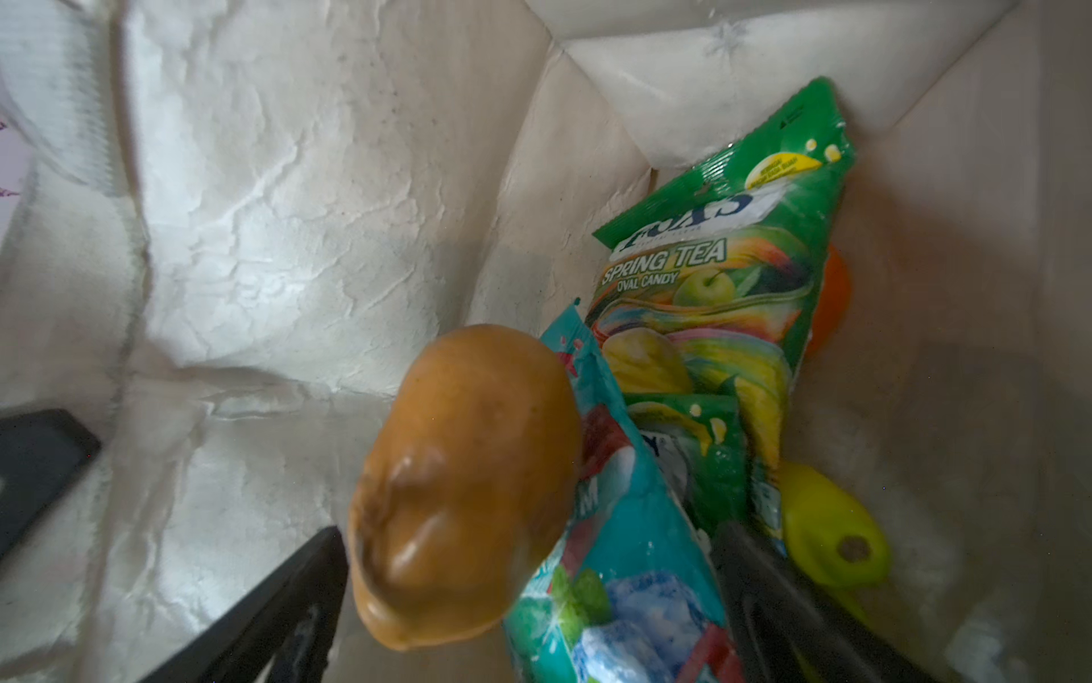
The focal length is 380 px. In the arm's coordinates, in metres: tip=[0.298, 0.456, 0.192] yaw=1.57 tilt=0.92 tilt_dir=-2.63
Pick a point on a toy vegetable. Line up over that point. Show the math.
Toy vegetable: pixel (467, 485)
Spot straight below the gripper: (526, 542)
Gap right in the picture ≈ -0.008 m
Gap up in the picture ≈ 0.013 m
Picture right, in the arm's axes = (cos(yaw), sin(yaw)) = (cos(1.57), sin(1.57)) = (0.001, 1.000)
Picture up, in the arm's axes = (-sin(yaw), cos(yaw)) = (-1.000, 0.001)
Move = gap right * picture right + gap up * picture up = -0.008 * (0.001, 1.000) + 0.013 * (-1.000, 0.001) = (-0.013, -0.008) m
Goal = tip + move = (0.298, 0.456) + (-0.013, -0.008) = (0.285, 0.448) m
Length of the move = sqrt((-0.013)^2 + (-0.008)^2) = 0.015 m
Lined up to begin with (within 0.02 m)? 0.015 < 0.02, so yes
